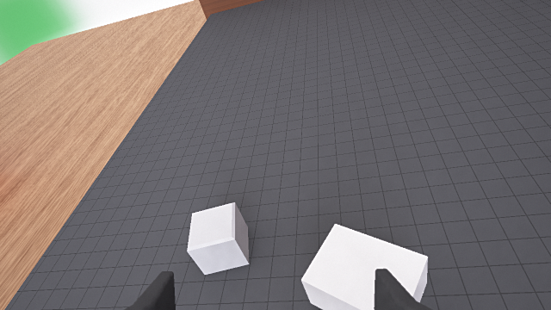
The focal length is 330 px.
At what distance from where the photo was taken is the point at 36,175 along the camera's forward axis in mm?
1952

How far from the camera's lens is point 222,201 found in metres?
0.235

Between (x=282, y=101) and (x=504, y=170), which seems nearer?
(x=504, y=170)

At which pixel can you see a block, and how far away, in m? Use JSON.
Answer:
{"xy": [355, 270], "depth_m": 0.146}

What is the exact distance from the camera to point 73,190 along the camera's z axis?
172.1 cm

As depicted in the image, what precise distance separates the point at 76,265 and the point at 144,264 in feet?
0.180

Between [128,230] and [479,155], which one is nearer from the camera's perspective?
[479,155]

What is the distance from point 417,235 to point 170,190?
180 mm

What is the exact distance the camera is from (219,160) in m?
0.273

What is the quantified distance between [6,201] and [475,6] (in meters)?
2.264

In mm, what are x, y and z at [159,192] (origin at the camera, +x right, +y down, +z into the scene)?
(-91, 30, 262)

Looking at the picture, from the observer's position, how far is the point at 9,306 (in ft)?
0.703

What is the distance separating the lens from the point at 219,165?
267 millimetres

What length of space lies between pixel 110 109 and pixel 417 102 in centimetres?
251.5

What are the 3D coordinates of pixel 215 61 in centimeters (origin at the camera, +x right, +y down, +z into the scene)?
(-7.9, -12.4, 44.2)

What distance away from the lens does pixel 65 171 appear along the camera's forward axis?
1891 mm

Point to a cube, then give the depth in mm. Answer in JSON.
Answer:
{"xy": [219, 238], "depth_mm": 175}

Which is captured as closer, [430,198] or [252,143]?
[430,198]

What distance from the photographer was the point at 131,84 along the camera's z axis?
8.750 ft
